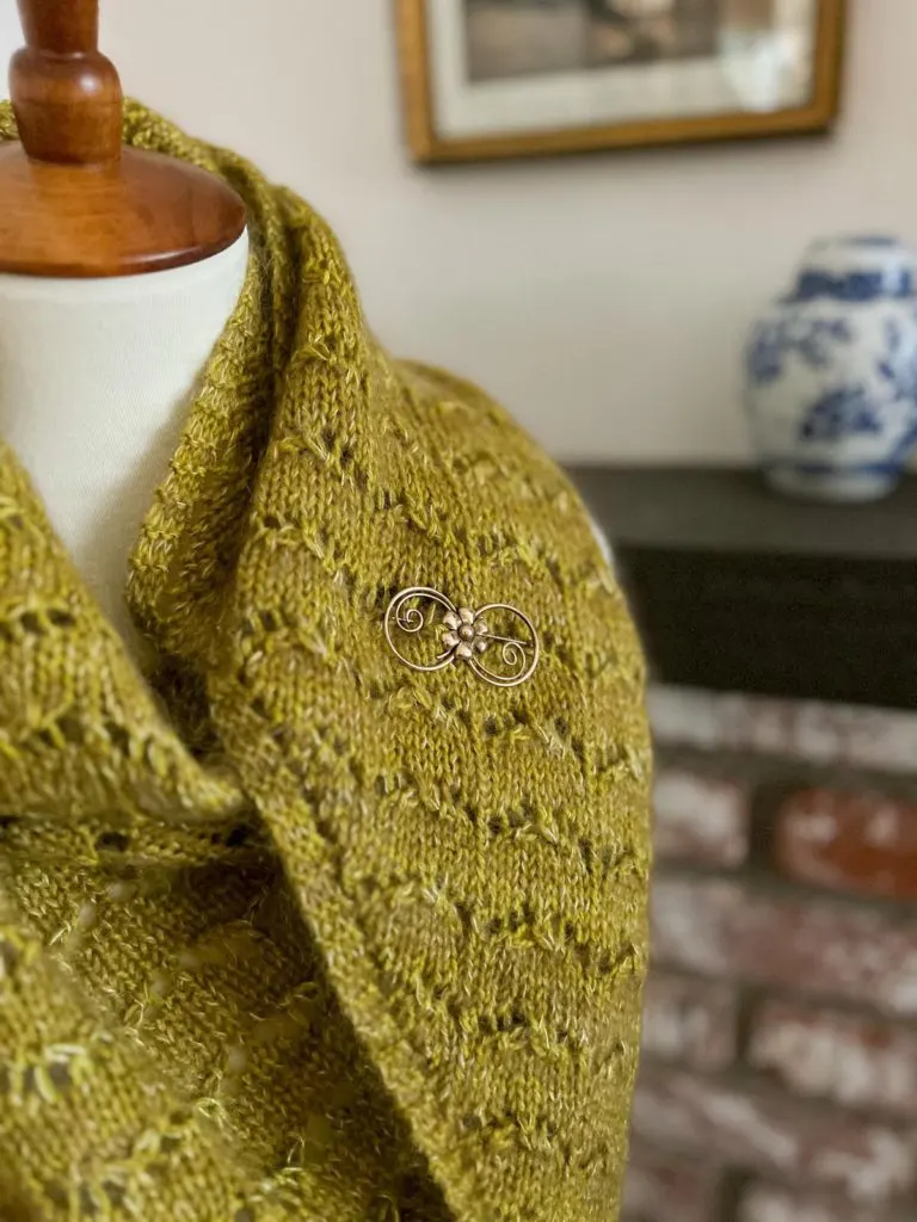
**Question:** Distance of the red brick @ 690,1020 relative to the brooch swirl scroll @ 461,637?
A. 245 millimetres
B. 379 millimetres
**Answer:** B

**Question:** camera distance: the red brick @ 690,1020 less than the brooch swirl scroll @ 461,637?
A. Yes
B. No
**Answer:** B

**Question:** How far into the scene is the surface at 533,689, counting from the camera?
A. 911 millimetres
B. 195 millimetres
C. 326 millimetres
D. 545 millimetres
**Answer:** D

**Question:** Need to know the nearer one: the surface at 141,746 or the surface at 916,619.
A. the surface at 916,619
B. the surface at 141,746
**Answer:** B

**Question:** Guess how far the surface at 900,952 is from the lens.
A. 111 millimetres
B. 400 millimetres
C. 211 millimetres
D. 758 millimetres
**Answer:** D

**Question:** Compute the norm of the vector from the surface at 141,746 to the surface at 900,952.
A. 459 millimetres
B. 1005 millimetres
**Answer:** A

